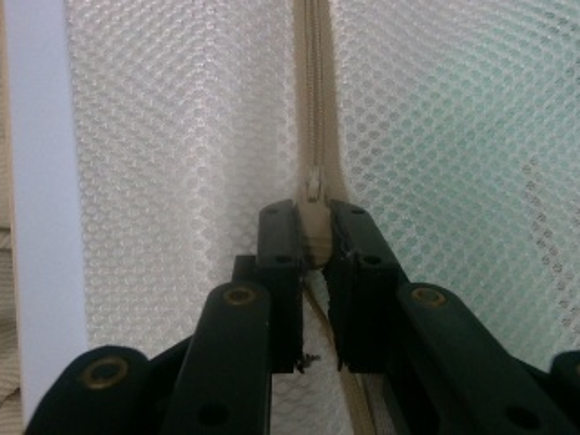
From where the camera is, is the beige zipper slider the more distant one compared to pixel (386,374)?
Yep
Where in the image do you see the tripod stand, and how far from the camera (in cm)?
I don't see any tripod stand in this image.
Depth to pixel (493,327), please.
The depth is 12.9 centimeters.
What's the distance from my viewpoint to pixel (452,40)?
The camera is 13.5 centimeters from pixel (452,40).
